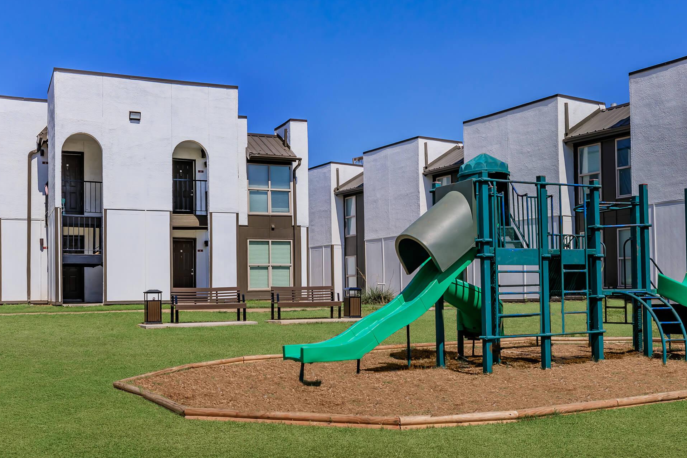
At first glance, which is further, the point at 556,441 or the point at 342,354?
the point at 342,354

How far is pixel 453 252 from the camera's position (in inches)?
389

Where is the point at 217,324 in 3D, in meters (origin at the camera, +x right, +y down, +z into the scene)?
(-3.19, 2.42, 17.95)

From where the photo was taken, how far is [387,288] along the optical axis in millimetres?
36763

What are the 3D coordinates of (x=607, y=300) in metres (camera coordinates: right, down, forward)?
(9.09, 2.47, 23.87)

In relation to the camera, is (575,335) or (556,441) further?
(575,335)

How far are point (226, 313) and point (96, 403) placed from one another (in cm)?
1442

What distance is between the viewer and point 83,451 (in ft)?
19.3

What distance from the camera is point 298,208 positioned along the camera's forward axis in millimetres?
30879

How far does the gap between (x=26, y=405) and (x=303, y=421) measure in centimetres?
325

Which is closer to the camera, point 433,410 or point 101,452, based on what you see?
point 101,452

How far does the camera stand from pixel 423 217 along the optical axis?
1023 cm

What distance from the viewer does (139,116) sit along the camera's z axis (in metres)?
26.6

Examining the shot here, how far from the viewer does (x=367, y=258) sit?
40074mm

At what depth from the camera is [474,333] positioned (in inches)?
431

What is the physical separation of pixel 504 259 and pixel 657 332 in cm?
660

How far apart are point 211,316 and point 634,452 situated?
16636 millimetres

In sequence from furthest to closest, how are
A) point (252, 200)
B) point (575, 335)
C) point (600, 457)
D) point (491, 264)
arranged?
point (252, 200)
point (575, 335)
point (491, 264)
point (600, 457)

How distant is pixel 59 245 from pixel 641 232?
67.8ft

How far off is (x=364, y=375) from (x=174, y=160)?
21.3 meters

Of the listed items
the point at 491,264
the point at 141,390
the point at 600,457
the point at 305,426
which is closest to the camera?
the point at 600,457

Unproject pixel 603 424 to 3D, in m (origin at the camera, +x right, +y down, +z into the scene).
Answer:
(2.45, 1.84, 6.53)

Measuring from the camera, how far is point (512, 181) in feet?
32.2
